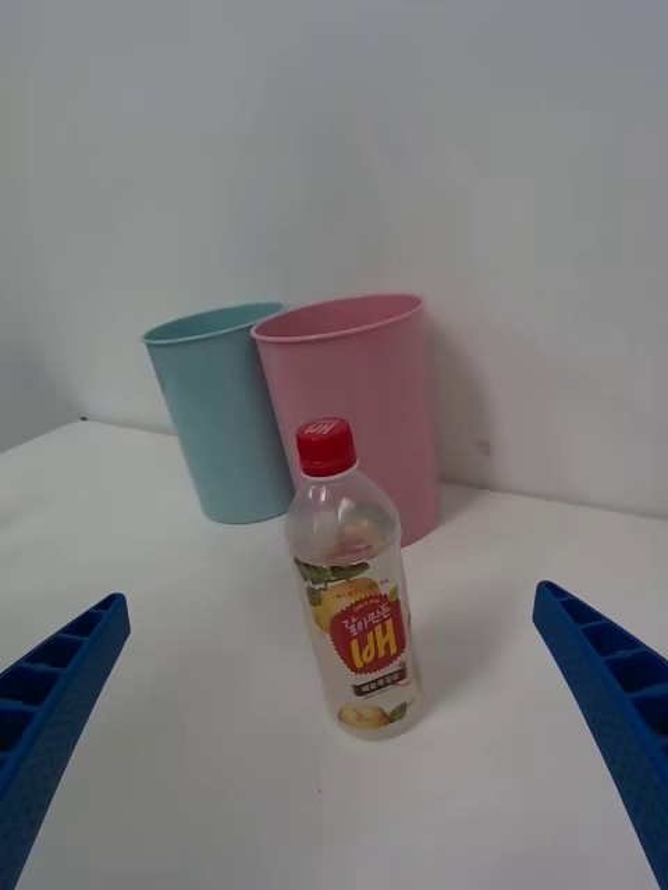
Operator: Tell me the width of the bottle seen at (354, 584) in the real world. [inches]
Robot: 2.4 inches
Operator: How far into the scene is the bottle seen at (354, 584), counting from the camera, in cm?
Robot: 30.3 centimetres
